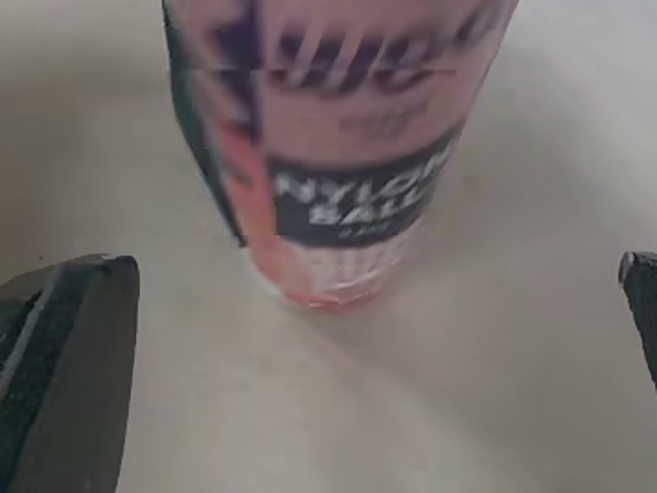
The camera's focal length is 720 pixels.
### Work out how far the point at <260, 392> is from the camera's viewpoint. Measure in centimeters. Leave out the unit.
19.6

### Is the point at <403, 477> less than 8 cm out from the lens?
no

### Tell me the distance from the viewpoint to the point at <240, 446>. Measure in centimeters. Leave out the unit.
18.4

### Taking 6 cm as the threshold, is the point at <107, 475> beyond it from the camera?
yes

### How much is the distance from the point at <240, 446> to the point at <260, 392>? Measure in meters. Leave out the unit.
0.017

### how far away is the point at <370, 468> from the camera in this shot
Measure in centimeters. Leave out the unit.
18.1

